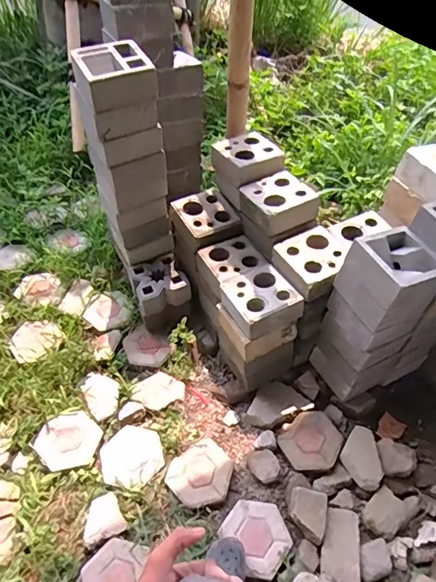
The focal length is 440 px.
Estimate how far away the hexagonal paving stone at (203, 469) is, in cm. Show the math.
Endpoints: (177, 498), (227, 454)
Physical span: about 21.0 cm
Apparent span = sqrt((227 - 177)^2 + (498 - 454)^2) = 67 px
Distance from the camera = focal length * physical span / apparent span = 440 * 21.0 / 67 = 137.9 cm
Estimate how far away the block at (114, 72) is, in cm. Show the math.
Endpoints: (76, 83), (154, 66)
Physical span: about 23.6 cm
Apparent span = sqrt((154 - 76)^2 + (83 - 66)^2) = 80 px
Distance from the camera = focal length * physical span / apparent span = 440 * 23.6 / 80 = 129.8 cm
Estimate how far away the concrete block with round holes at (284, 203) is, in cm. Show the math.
Endpoints: (246, 216), (312, 189)
Physical span: about 24.2 cm
Apparent span = sqrt((312 - 246)^2 + (216 - 189)^2) = 71 px
Distance from the camera = focal length * physical span / apparent span = 440 * 24.2 / 71 = 150.0 cm
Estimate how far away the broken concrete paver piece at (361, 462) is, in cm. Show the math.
Endpoints: (355, 425), (372, 491)
Physical span: about 22.2 cm
Apparent span = sqrt((372 - 355)^2 + (491 - 425)^2) = 68 px
Distance from the camera = focal length * physical span / apparent span = 440 * 22.2 / 68 = 143.6 cm
